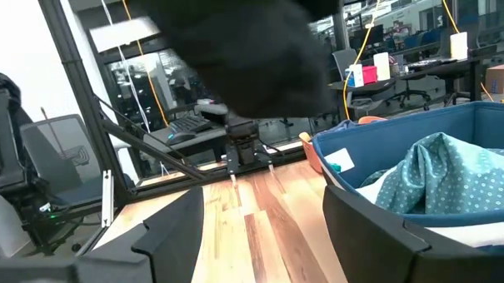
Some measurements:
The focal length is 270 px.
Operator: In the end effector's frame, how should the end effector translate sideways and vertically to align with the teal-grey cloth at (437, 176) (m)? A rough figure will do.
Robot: right 0.20; down 0.07
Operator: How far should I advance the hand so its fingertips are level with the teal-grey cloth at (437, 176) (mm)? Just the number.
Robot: 169
